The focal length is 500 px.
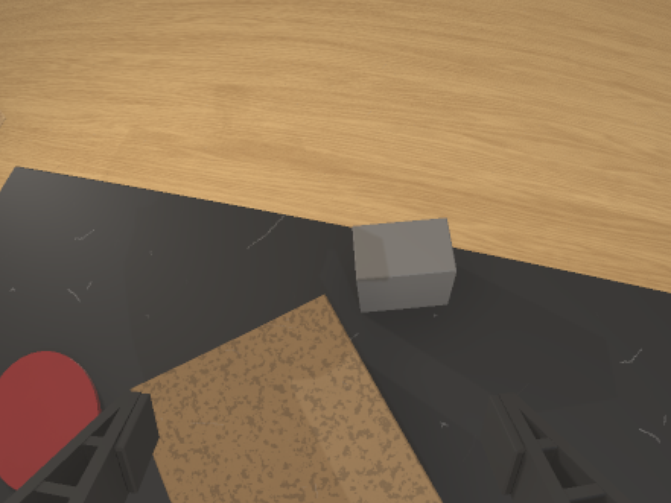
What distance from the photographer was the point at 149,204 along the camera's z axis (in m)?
0.342

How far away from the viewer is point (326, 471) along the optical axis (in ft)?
0.593

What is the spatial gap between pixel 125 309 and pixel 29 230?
0.410ft

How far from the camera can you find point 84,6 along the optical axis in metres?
1.719

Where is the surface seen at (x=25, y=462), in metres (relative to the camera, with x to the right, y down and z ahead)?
(-0.194, 0.133, 0.253)

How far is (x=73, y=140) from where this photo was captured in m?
1.319

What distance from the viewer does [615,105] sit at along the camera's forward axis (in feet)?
3.902

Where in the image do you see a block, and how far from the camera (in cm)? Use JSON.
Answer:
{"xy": [403, 265], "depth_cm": 25.0}

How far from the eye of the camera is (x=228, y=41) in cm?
144.9

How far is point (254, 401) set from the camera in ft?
0.645

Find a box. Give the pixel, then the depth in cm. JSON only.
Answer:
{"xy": [305, 480], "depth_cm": 18.0}

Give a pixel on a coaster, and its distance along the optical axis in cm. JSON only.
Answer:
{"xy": [37, 414], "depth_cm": 26.8}

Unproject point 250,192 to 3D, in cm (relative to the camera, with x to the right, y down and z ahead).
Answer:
(-19.9, -13.9, 115.4)

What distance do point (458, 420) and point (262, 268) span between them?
0.485 feet

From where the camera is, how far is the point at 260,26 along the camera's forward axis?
1471 millimetres
